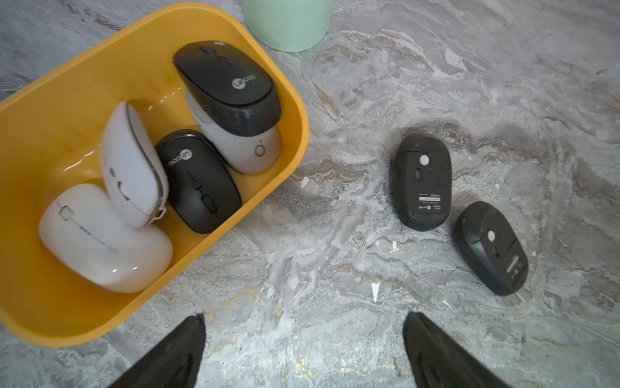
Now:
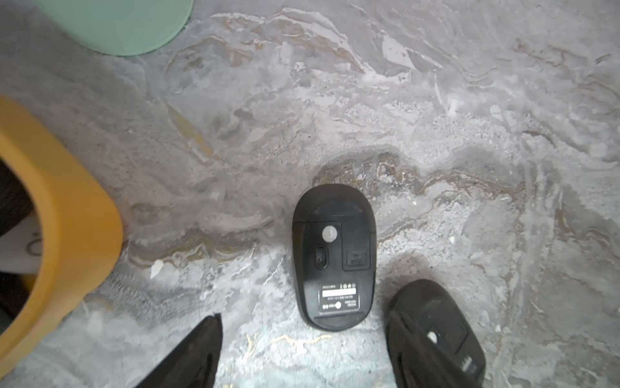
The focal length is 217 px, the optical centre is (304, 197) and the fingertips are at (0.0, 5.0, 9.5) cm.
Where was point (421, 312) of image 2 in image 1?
[484, 216]
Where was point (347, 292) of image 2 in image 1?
[435, 199]
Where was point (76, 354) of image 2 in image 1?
[256, 230]
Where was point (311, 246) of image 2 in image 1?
[412, 167]
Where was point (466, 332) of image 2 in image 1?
[514, 238]
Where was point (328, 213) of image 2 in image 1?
[424, 147]
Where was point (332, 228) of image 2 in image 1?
[426, 157]
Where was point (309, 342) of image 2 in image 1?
[400, 243]
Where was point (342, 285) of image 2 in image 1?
[432, 194]
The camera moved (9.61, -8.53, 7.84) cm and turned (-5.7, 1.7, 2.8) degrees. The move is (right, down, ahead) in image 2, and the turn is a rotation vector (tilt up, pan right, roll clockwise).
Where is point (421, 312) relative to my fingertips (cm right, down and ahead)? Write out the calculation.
Match in image 1: (484, 216)
Lens distortion: small
With the camera's turn undone = (484, 216) rotated by (5.7, -1.7, -2.8) degrees = (473, 186)
Shift in y = 186 − 312 = -126 px
Pixels from centre = 186 − 197 = -11 px
Depth = (focal length × move down − pixels from centre × move ahead) / shift = (217 × (-8.53) − (-11) × 7.84) / (-126) = (-1851.01 − (-86.24)) / (-126) = -1764.77 / (-126) = 14.0 cm
Right of the camera ≈ 7.6 cm
Down from the camera ≈ 6.9 cm
Offset = (right, down, depth) − fingertips = (7.6, 6.9, 14.0) − (0.0, 5.0, 9.5) = (7.6, 1.9, 4.5) cm
Between the fingers? no
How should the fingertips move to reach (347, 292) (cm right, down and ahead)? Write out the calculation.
Match in image 1: (435, 199)
Lens distortion: small
With the camera's turn undone = (435, 199) rotated by (5.7, -1.7, -2.8) degrees = (426, 171)
Shift in y = 171 − 292 = -121 px
Pixels from centre = 171 − 197 = -26 px
Depth = (focal length × move down − pixels from centre × move ahead) / shift = (217 × (-8.53) − (-26) × 7.84) / (-121) = (-1851.01 − (-203.84)) / (-121) = -1647.17 / (-121) = 13.6 cm
Right of the camera ≈ 2.7 cm
Down from the camera ≈ 5.5 cm
Offset = (right, down, depth) − fingertips = (2.7, 5.5, 13.6) − (0.0, 5.0, 9.5) = (2.7, 0.5, 4.1) cm
Between the fingers? no
